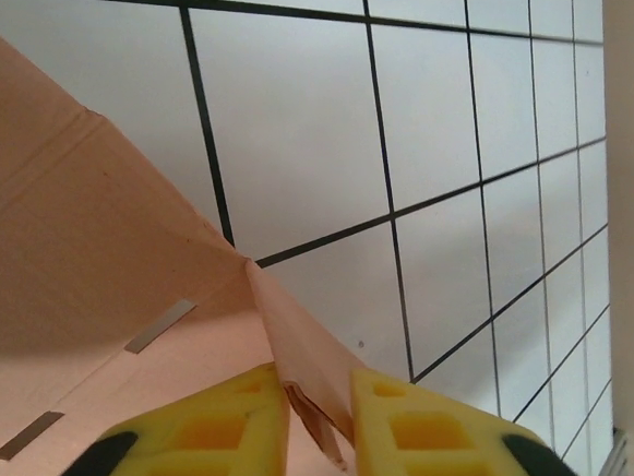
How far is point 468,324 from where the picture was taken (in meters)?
0.297

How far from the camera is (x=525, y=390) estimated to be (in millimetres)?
366

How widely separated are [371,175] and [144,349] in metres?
0.136

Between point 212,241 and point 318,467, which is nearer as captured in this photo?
point 212,241

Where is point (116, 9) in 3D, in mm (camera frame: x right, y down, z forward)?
(-64, -73, 134)

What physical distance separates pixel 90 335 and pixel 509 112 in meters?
0.312

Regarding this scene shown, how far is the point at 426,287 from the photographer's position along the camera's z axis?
0.851 ft

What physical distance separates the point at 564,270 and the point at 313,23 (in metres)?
0.356

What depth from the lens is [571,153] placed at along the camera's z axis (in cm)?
41.4

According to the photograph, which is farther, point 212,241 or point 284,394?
point 212,241

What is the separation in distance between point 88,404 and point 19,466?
0.022m

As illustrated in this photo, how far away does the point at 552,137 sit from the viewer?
381 mm

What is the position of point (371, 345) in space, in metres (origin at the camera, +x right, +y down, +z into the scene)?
(0.029, 0.056, 0.227)

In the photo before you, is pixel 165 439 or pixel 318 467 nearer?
pixel 165 439

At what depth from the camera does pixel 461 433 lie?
0.067 metres

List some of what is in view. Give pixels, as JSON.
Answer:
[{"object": "paper box", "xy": [303, 349]}]

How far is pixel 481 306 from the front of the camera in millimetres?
307

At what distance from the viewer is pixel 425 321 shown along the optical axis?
260mm
